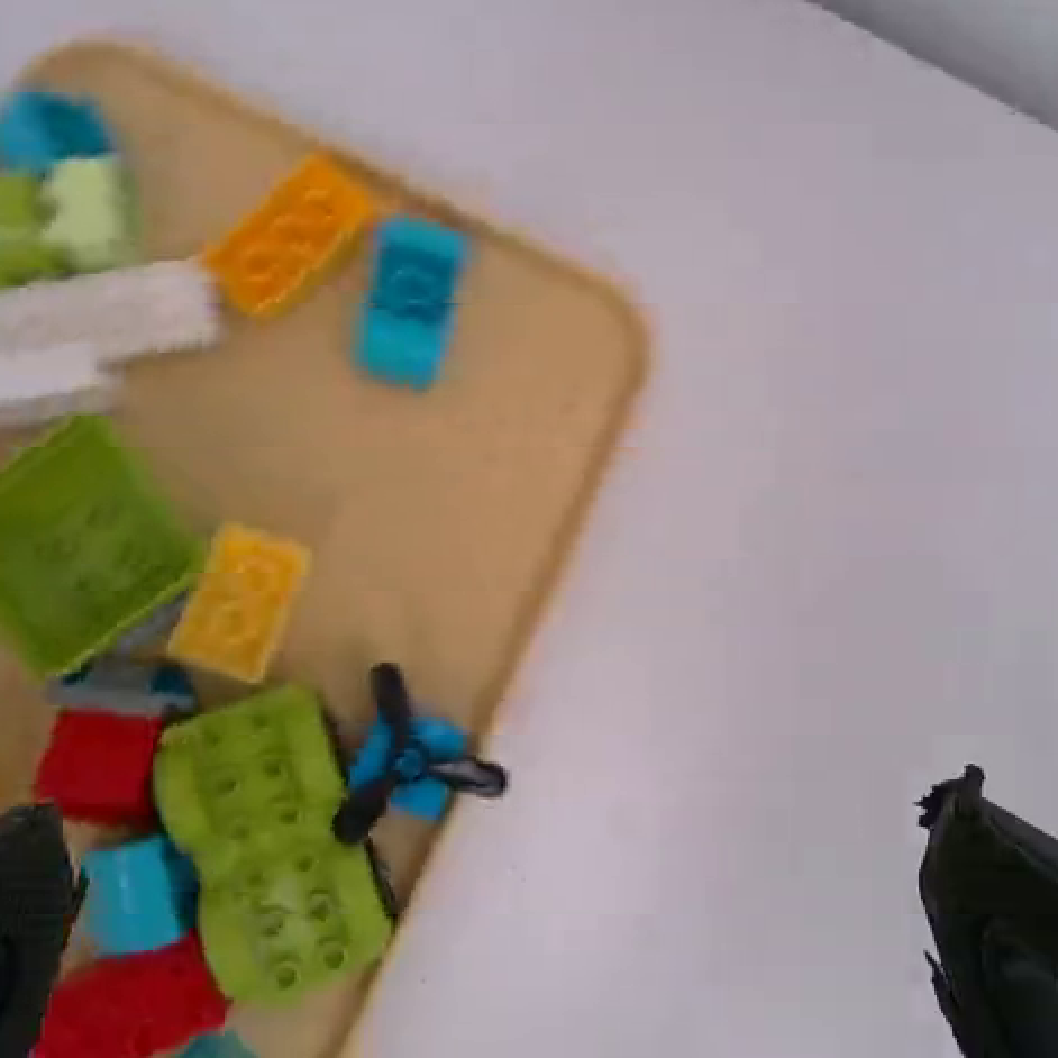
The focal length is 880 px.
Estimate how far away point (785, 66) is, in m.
0.39
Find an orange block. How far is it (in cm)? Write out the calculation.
Position in the image: (290, 234)
Edge pixels: (224, 299), (356, 181)
Size in the image = √((356 − 224)² + (299 − 181)²) = 177 px
True size ≈ 6.7 cm
Depth = focal length × true size ÷ size in the image = 880 × 6.7 ÷ 177 = 33.3 cm
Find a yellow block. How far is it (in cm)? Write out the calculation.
Position in the image: (241, 603)
Edge pixels: (211, 671), (271, 535)
Size in the image = √((271 − 211)² + (671 − 535)²) = 149 px
True size ≈ 5.0 cm
Depth = focal length × true size ÷ size in the image = 880 × 5.0 ÷ 149 = 29.5 cm
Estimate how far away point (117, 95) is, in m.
0.34
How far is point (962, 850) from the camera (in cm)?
8.7
